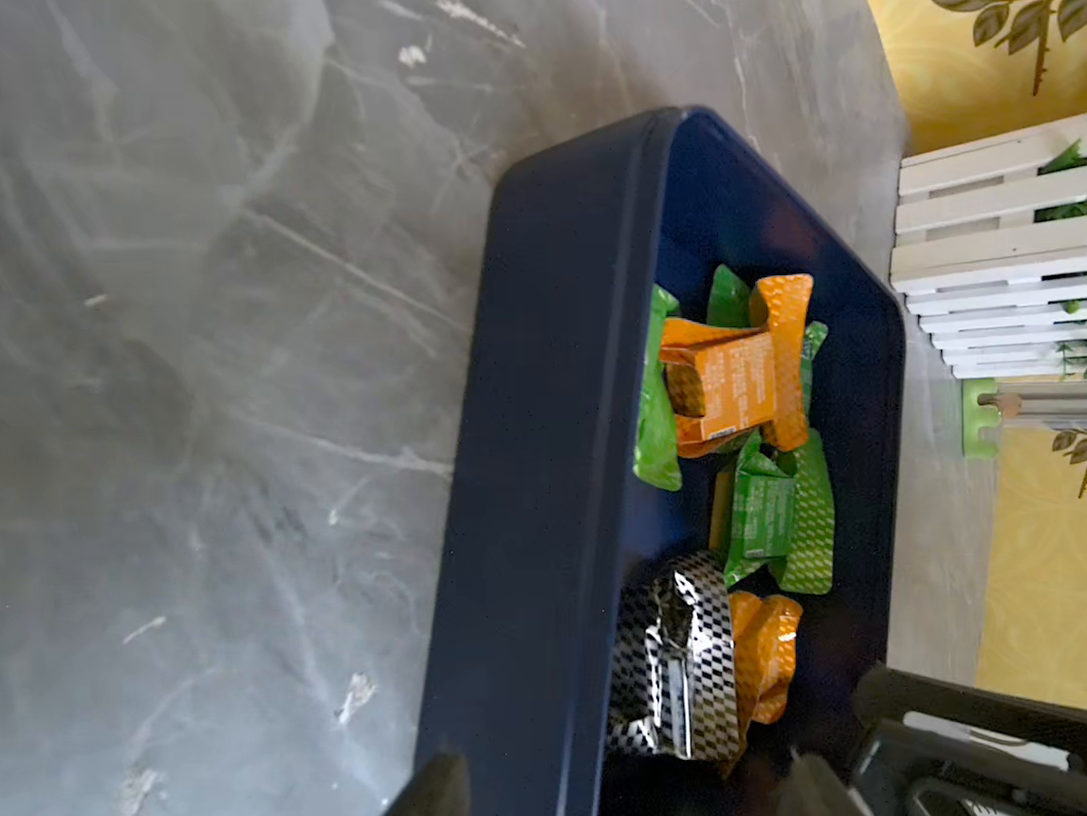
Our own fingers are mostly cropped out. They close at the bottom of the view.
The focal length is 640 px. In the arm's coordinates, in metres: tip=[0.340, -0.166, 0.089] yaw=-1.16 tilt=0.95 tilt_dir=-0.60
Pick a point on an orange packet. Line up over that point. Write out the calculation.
Orange packet: at (782, 292)
Going straight down, the gripper lands at: (338, 657)
Gap right in the image ≈ 0.168 m
Gap up in the image ≈ 0.100 m
Image right, in the arm's axes = (cos(yaw), sin(yaw)) = (cos(-1.16), sin(-1.16)) = (0.399, -0.917)
Image up, in the arm's axes = (-sin(yaw), cos(yaw)) = (0.917, 0.399)
Move = gap right · image right + gap up · image up = 0.168 · (0.399, -0.917) + 0.100 · (0.917, 0.399) = (0.159, -0.114) m
Target = tip + move = (0.340, -0.166) + (0.159, -0.114) = (0.499, -0.280) m
Distance to move = √(0.159² + (-0.114)²) = 0.196 m
Already lined up (within 0.02 m)? 0.196 ≥ 0.02, so no
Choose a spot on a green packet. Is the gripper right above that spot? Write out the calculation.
Green packet: at (756, 490)
Going straight down, the gripper lands at: (338, 657)
Gap right in the image ≈ 0.166 m
Gap up in the image ≈ 0.025 m
Image right, in the arm's axes = (cos(yaw), sin(yaw)) = (cos(-1.16), sin(-1.16)) = (0.399, -0.917)
Image up, in the arm's axes = (-sin(yaw), cos(yaw)) = (0.917, 0.399)
Move = gap right · image right + gap up · image up = 0.166 · (0.399, -0.917) + 0.025 · (0.917, 0.399) = (0.089, -0.142) m
Target = tip + move = (0.340, -0.166) + (0.089, -0.142) = (0.429, -0.308) m
Distance to move = √(0.089² + (-0.142)²) = 0.168 m
Lined up (within 0.02 m)? 0.168 ≥ 0.02, so no
